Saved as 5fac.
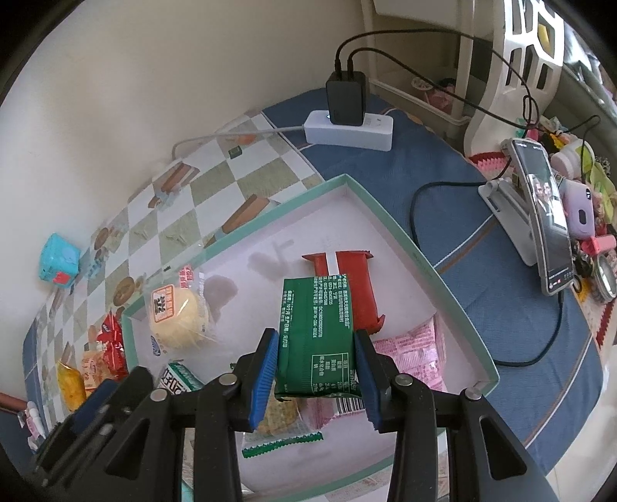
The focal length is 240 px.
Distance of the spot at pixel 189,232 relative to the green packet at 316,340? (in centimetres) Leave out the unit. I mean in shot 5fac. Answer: 22.6
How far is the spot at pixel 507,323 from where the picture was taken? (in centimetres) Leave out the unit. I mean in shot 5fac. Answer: 16.2
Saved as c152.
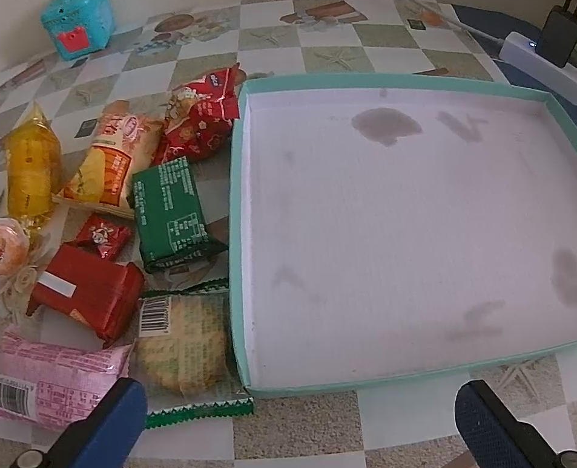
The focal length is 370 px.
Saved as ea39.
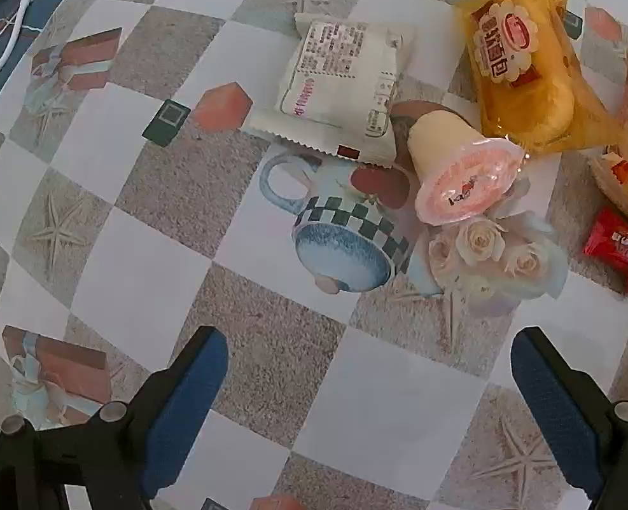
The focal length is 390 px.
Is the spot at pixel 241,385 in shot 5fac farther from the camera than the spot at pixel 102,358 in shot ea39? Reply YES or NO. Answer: NO
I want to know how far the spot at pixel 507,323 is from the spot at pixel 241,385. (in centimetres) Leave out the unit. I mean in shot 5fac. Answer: 22.3
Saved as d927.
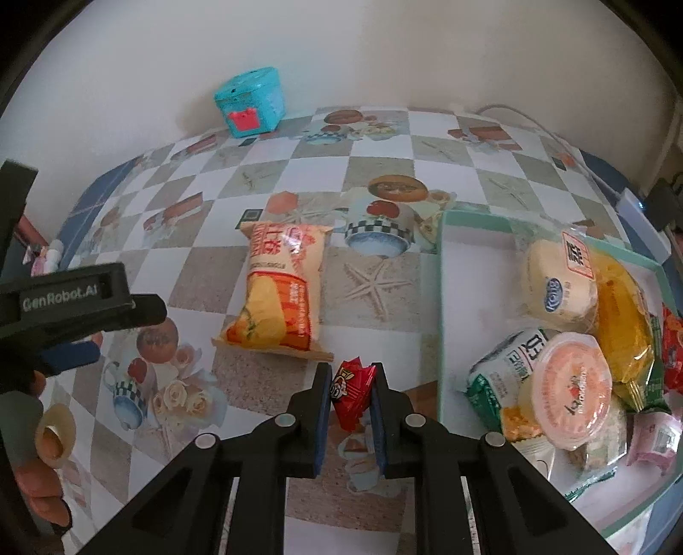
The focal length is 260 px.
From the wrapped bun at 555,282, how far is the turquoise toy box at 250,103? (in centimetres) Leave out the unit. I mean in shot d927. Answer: 36.2
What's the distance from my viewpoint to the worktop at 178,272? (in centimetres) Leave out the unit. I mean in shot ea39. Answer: 17.3
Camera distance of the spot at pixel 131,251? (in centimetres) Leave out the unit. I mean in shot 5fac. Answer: 27.5
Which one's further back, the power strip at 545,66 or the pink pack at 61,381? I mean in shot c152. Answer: power strip
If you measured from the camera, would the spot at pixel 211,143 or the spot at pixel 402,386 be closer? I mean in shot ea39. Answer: spot at pixel 402,386
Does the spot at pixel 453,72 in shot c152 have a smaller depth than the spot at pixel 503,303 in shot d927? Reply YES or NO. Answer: NO
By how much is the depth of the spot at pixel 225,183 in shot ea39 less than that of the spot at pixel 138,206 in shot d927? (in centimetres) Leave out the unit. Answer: 8.8
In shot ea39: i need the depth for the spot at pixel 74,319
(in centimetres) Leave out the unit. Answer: 17.7
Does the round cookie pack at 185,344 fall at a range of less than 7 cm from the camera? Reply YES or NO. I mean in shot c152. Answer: NO
